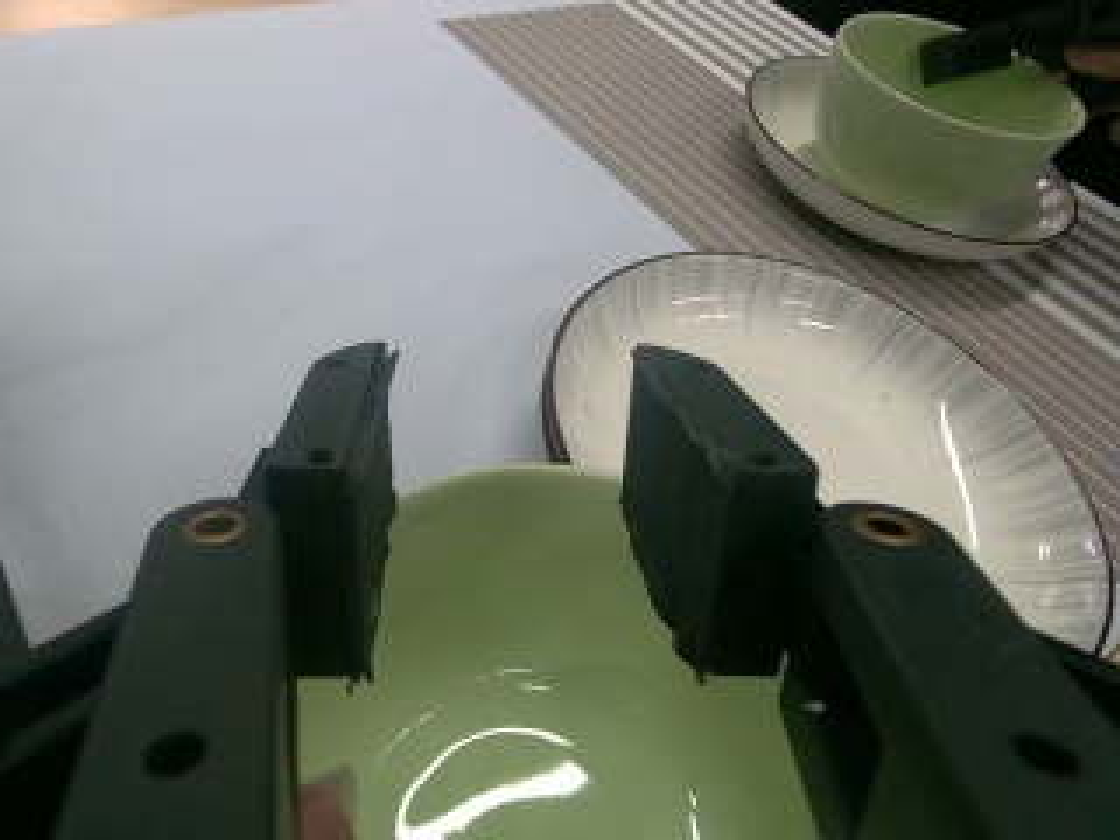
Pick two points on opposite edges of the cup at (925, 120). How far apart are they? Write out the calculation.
Physical size ≈ 11.1 cm
Edges: (823, 74), (1036, 171)
Size in pixels = √((1036 − 823)² + (171 − 74)²) = 234 px
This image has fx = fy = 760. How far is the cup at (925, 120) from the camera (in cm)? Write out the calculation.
Depth = focal length × physical size / size in pixels = 760 × 11.1 / 234 = 36.1 cm
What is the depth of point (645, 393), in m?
0.099
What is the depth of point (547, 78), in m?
0.454
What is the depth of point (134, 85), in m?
0.379
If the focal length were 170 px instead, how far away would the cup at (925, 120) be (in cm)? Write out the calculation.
Depth = focal length × physical size / size in pixels = 170 × 11.1 / 234 = 8.1 cm
